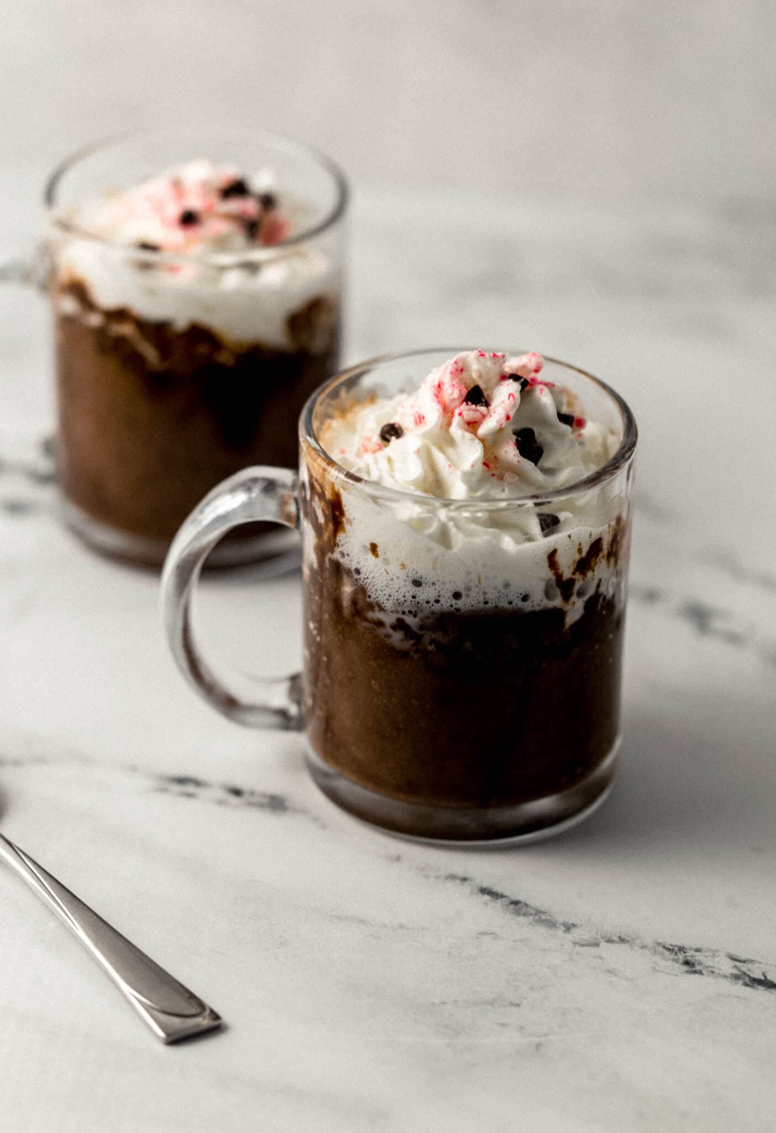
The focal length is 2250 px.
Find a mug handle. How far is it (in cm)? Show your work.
Position in the image: (184, 577)
Opposite edges: (230, 477), (230, 717)
Size in pixels = 717 - 477 = 240 px
True size ≈ 6.1 cm
Depth = focal length · true size / size in pixels = 2250 · 6.1 / 240 = 57.2 cm
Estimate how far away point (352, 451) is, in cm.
54.9
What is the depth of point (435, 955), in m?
0.527
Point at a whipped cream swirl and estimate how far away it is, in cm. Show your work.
Position in the image: (473, 432)
Opposite edges: (324, 438), (609, 430)
Size in pixels = √((609 - 324)² + (438 - 430)²) = 285 px
True size ≈ 6.8 cm
Depth = focal length · true size / size in pixels = 2250 · 6.8 / 285 = 53.7 cm
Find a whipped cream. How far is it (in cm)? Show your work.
Position in the image: (477, 490)
Opposite edges: (326, 450), (624, 511)
Size in pixels = √((624 - 326)² + (511 - 450)²) = 304 px
True size ≈ 7.2 cm
Depth = focal length · true size / size in pixels = 2250 · 7.2 / 304 = 53.3 cm
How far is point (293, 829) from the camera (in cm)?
56.8
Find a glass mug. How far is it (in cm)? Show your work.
Position in the image: (437, 629)
Opposite edges: (277, 469), (603, 795)
Size in pixels = √((603 - 277)² + (795 - 469)²) = 461 px
True size ≈ 11.0 cm
Depth = focal length · true size / size in pixels = 2250 · 11.0 / 461 = 53.7 cm
